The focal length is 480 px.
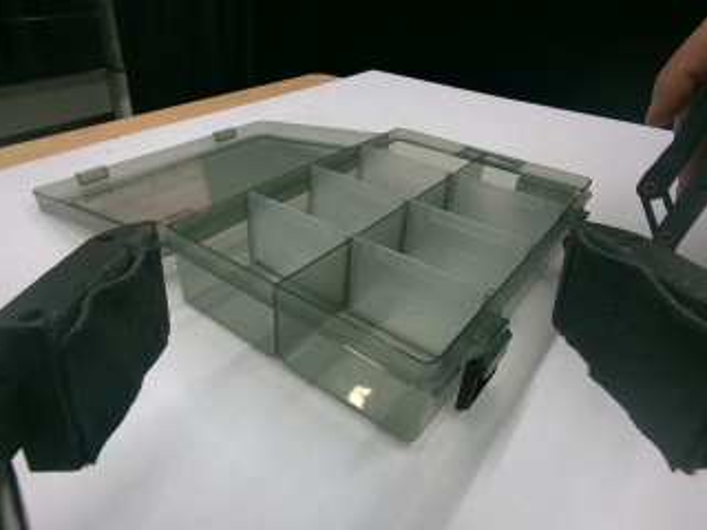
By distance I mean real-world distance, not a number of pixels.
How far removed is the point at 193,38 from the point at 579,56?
1.27 m

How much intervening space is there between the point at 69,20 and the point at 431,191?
1.62 meters

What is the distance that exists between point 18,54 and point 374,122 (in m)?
1.44

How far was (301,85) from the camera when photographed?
64.1 cm

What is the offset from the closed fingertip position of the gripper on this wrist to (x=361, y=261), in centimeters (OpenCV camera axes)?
(0.4, 0.3, 10.2)

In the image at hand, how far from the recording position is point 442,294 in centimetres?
19.3

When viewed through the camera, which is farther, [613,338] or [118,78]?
[118,78]

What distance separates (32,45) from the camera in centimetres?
138.1

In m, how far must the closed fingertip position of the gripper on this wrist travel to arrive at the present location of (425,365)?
0.06

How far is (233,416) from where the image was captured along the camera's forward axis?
174 mm

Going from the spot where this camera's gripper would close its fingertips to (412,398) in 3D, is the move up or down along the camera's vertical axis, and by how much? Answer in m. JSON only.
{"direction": "down", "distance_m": 0.048}

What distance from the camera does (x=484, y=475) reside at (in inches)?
6.46

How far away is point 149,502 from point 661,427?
13.9cm

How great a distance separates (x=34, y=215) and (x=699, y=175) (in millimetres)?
344

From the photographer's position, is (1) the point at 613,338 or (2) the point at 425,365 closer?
(1) the point at 613,338

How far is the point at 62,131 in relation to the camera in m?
1.51

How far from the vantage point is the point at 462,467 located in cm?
16.6

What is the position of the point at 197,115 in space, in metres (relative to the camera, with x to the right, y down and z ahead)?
(-0.167, -0.159, 0.502)

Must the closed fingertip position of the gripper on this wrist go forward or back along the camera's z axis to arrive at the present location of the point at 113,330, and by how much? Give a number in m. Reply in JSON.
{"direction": "back", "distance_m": 0.032}

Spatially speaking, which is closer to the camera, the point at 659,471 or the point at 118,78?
the point at 659,471

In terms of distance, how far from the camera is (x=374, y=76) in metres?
0.67

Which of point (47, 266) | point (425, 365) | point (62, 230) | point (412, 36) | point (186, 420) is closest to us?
point (425, 365)

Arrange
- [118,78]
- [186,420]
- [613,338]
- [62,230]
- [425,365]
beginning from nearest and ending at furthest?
[613,338] → [425,365] → [186,420] → [62,230] → [118,78]

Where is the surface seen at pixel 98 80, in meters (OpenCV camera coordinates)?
(-0.824, -0.596, 1.497)

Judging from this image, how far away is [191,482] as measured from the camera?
5.95 inches

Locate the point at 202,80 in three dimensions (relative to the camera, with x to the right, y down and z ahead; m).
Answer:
(-0.523, -0.636, 1.624)

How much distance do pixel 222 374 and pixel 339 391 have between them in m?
0.05
